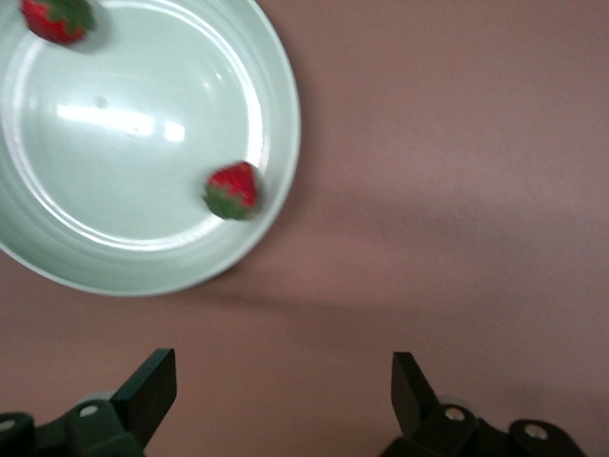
Query: How far is the pale mint-green plate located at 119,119 from where the fingertips are?
Result: 17.7 cm
Query: How far is the small red strawberry located at 231,192 from where the fingertips are?
Result: 10.1 cm
